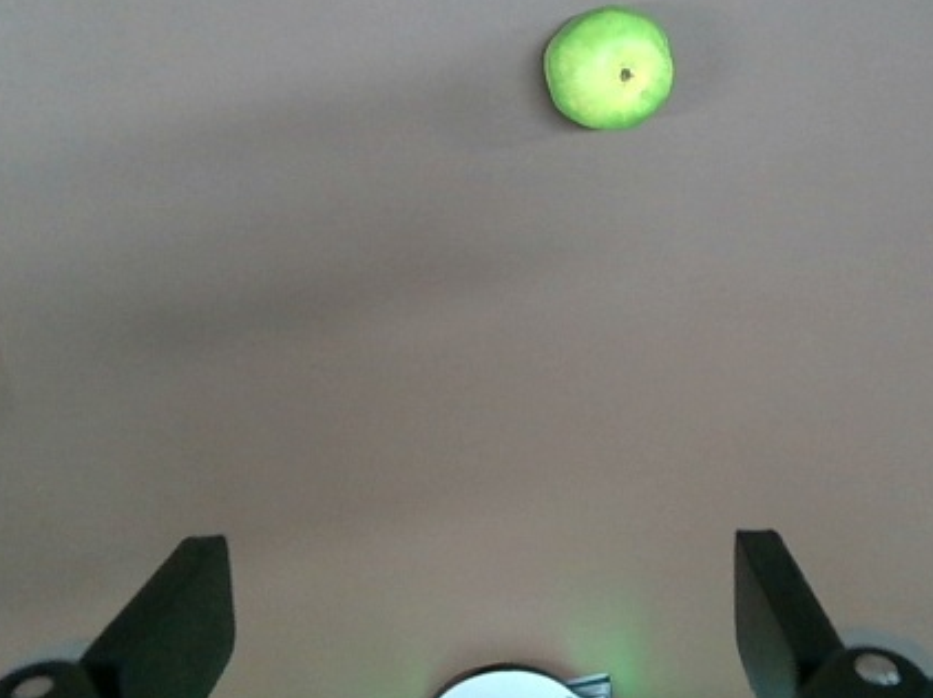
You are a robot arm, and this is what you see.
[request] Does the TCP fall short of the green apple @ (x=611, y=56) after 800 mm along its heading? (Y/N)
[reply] N
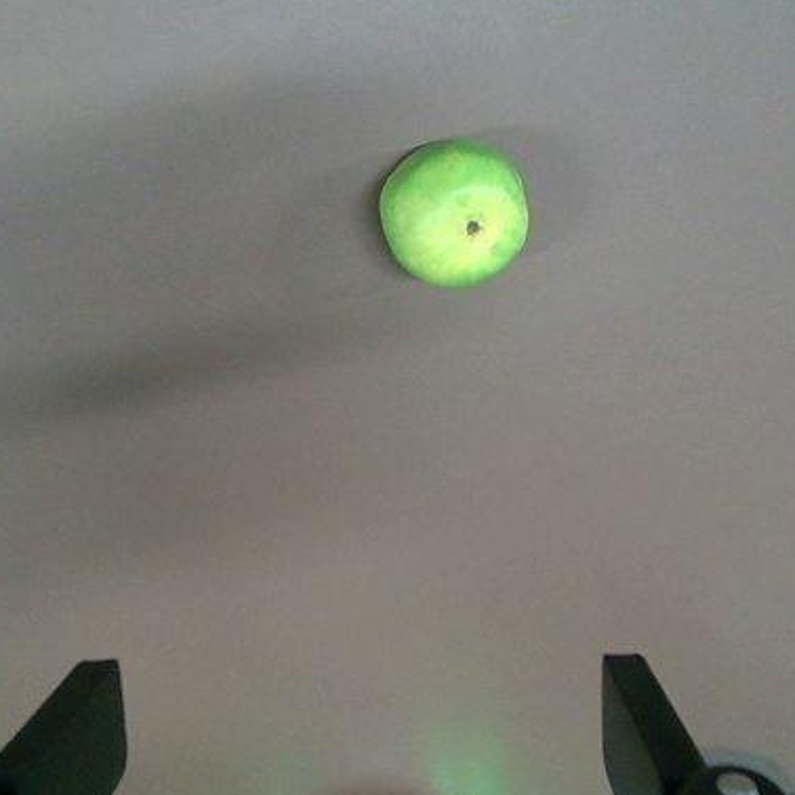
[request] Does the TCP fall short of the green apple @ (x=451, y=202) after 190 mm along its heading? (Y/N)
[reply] Y
